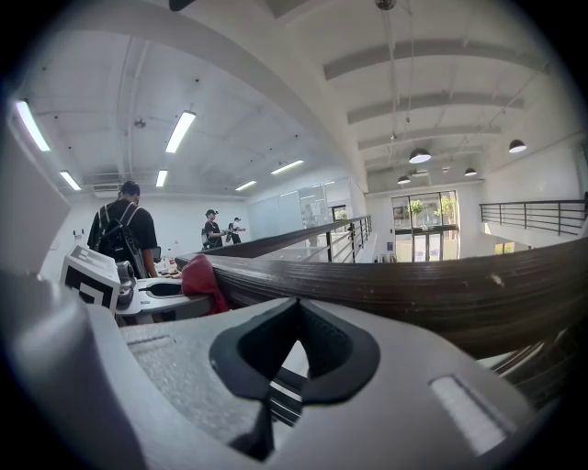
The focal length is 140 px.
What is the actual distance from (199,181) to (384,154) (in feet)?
24.872

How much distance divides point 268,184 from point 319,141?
15.082 feet

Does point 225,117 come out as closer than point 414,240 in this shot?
Yes

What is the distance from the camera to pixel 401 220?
19.496ft

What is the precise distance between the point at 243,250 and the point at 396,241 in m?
7.665

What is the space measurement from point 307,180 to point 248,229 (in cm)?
385.9

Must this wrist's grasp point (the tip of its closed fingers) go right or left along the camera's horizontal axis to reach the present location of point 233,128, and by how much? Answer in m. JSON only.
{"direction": "left", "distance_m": 1.639}

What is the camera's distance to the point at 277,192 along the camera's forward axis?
575.1 centimetres

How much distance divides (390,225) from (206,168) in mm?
8610

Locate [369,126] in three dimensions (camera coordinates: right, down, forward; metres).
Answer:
(2.055, -2.967, 3.187)

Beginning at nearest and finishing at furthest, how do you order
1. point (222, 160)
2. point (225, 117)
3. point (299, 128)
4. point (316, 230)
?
point (316, 230) < point (225, 117) < point (299, 128) < point (222, 160)

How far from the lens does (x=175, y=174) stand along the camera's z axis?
389.0cm

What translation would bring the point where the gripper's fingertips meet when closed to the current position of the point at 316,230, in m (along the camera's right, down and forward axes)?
(0.162, -0.033, 1.082)

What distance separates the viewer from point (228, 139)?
3.285 metres

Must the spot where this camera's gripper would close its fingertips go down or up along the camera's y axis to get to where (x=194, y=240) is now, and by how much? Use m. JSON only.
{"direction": "down", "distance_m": 0.419}

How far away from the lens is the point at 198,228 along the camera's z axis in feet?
16.534

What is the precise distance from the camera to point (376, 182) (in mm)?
5836

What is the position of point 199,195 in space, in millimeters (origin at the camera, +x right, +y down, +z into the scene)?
(-3986, -1354, 4790)

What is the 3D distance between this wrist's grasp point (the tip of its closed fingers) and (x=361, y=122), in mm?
4538

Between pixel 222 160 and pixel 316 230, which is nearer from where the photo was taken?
pixel 316 230

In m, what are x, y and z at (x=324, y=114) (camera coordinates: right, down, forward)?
(0.329, -1.446, 1.434)

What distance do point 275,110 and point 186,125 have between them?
6.506 feet

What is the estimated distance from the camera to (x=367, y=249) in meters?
3.684

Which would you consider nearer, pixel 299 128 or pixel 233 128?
pixel 233 128

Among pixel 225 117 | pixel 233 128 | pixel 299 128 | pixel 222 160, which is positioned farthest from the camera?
pixel 222 160

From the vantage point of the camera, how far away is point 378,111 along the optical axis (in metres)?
2.505

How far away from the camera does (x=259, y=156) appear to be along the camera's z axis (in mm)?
4615
